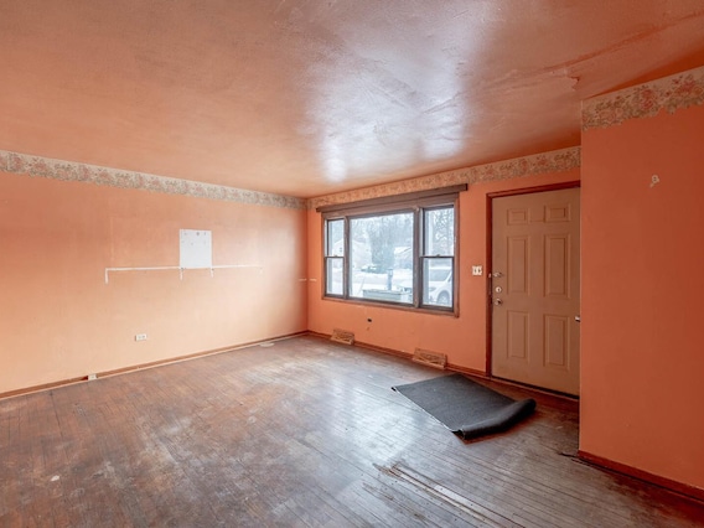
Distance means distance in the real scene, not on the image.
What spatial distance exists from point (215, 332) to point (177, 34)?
4.46 m

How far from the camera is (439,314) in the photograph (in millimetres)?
4706

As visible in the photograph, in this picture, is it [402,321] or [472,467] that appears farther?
[402,321]

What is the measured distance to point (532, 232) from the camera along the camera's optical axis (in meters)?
3.89

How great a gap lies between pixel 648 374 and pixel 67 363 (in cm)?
561

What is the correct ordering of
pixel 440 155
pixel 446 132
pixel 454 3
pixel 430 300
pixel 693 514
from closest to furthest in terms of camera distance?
pixel 454 3, pixel 693 514, pixel 446 132, pixel 440 155, pixel 430 300

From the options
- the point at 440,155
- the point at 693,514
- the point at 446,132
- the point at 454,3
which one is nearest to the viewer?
the point at 454,3

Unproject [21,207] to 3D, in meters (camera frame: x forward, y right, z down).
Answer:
(3.80, -3.59, -0.61)

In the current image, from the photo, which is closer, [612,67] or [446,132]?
[612,67]

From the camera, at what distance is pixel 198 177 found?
4.91 metres

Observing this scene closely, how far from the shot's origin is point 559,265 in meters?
3.69

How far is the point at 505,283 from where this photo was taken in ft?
13.5

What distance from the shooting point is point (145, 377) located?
4.33 m

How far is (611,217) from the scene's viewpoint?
94.2 inches

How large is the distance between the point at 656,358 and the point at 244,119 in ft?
11.2

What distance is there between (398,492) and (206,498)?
1187 mm

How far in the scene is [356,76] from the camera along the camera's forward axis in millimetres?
2137

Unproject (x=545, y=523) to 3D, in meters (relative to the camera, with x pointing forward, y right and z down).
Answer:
(1.91, 1.07, 1.43)

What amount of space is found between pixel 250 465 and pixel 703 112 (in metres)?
3.71

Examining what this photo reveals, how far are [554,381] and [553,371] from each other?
0.35 ft

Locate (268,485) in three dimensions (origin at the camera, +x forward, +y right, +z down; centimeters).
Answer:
(227, -54, 144)

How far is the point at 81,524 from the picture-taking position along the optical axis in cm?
193

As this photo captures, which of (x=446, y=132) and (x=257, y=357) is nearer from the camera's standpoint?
(x=446, y=132)
